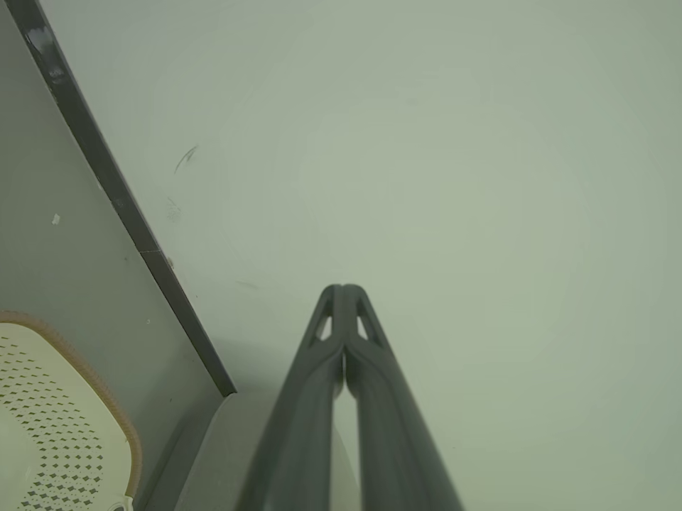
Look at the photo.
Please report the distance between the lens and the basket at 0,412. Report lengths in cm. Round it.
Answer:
I'd say 39 centimeters.
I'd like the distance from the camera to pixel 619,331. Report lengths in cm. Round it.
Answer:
About 59 centimeters from the camera.
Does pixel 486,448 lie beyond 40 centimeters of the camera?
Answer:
yes
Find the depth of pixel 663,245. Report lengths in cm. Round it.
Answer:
I'd estimate 50 centimeters.
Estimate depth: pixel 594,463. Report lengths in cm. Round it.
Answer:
About 80 centimeters from the camera.
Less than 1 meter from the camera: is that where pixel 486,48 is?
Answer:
yes
